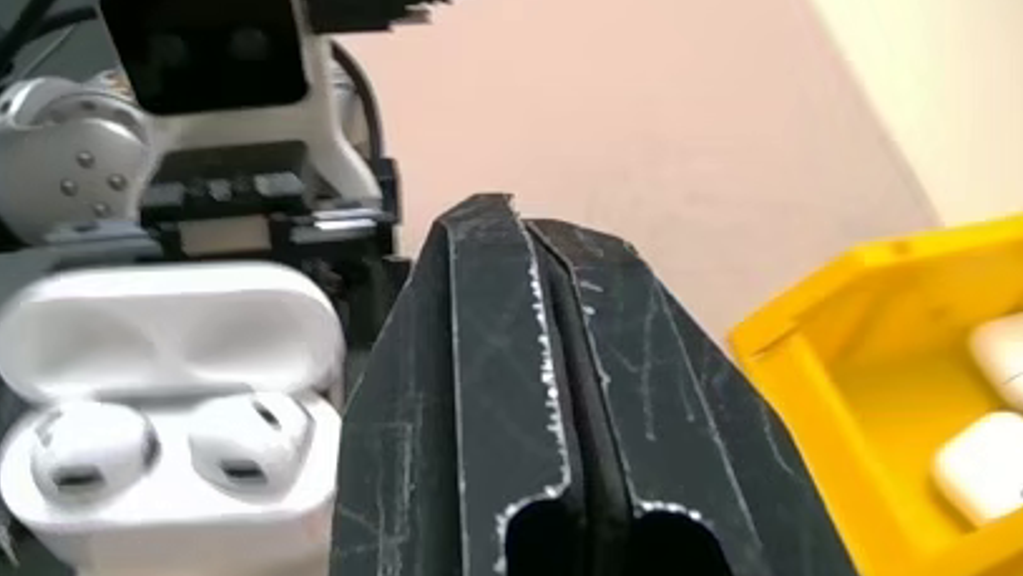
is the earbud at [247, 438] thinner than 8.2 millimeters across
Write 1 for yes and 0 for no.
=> 0
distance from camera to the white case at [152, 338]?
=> 17.1 centimeters
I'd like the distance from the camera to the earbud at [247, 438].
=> 15.2 centimeters
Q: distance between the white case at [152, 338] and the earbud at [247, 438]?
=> 3.0 centimeters
